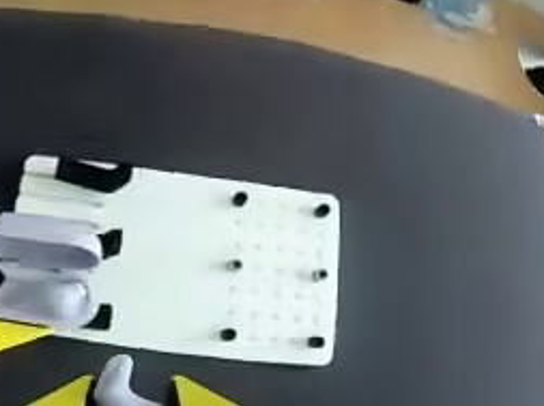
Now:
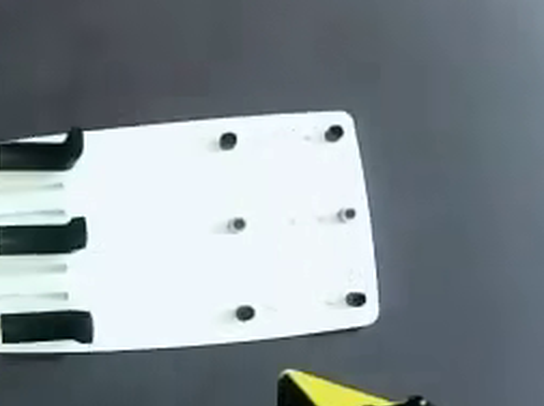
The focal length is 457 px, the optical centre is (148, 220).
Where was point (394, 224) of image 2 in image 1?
[360, 294]
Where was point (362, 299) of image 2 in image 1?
[321, 343]
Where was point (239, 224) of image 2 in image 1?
[237, 265]
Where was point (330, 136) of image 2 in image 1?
[318, 212]
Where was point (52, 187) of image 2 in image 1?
[94, 204]
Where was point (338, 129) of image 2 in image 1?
[326, 208]
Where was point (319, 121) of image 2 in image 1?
[312, 199]
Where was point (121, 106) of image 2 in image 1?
[157, 151]
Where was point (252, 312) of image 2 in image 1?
[234, 335]
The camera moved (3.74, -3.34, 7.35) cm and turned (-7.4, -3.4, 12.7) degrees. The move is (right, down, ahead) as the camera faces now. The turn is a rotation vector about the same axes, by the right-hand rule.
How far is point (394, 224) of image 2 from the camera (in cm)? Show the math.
In image 1: (360, 294)
Lens distortion: too large to triangulate
Estimated depth ≈ 30.3 cm
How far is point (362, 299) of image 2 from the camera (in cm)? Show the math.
In image 1: (321, 343)
Lens distortion: too large to triangulate
Estimated depth ≈ 29.3 cm
